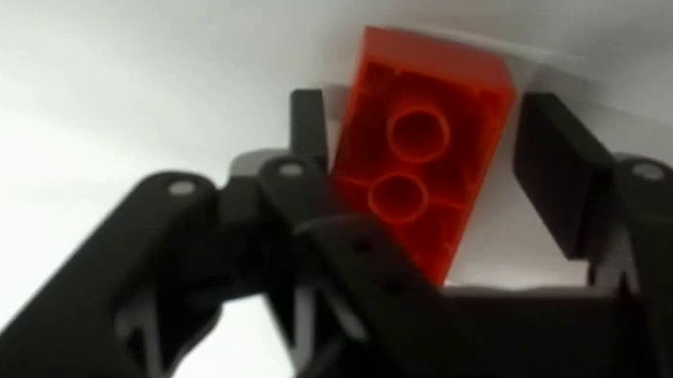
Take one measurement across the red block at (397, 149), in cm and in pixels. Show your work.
Actual span ≈ 3.2 cm
Edge pixels: (341, 134), (485, 174)
Span in the image = √((485 - 341)² + (174 - 134)²) = 149 px
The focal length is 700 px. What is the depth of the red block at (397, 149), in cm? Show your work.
Depth = focal length × actual span / span in the image = 700 × 3.2 / 149 = 15.0 cm
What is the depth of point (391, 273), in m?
0.090
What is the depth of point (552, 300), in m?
0.094
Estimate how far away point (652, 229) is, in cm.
10.0
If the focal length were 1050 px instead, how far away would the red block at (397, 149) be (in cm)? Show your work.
Depth = focal length × actual span / span in the image = 1050 × 3.2 / 149 = 22.6 cm
